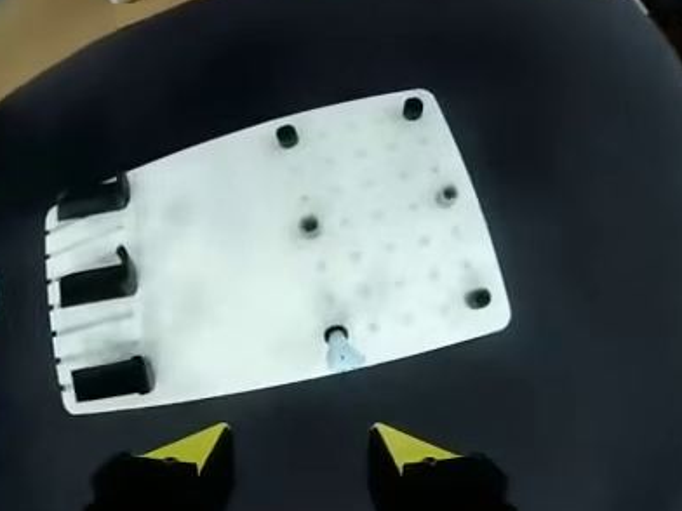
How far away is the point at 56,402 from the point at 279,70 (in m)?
0.294

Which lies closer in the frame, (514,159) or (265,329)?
(265,329)

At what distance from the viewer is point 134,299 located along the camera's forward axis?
8.03 inches

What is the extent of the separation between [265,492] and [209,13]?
37.8 cm

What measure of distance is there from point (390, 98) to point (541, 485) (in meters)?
0.269

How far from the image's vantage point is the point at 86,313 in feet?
0.667

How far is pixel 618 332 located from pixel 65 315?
15.03 inches

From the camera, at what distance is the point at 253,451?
0.611 ft

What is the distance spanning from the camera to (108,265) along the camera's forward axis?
0.688ft

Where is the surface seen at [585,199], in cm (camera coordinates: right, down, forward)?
(17.0, -4.4, 21.4)

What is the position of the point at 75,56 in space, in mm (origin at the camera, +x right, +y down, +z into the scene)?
(-268, -222, 269)

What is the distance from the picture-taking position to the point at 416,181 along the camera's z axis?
0.703 feet

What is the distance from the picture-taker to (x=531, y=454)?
0.587ft

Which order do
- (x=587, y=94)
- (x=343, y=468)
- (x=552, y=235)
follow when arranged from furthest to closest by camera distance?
(x=587, y=94)
(x=552, y=235)
(x=343, y=468)

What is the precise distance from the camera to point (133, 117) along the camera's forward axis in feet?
0.791

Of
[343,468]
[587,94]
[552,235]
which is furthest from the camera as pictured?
[587,94]

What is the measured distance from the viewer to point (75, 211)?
197 millimetres

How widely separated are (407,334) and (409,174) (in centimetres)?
9.4

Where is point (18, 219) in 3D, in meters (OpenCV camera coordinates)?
(-0.278, -0.042, 0.229)

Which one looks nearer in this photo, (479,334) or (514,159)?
(479,334)

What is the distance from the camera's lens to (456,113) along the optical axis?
22.9 centimetres

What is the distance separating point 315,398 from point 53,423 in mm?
204

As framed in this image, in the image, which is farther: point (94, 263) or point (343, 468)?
point (94, 263)
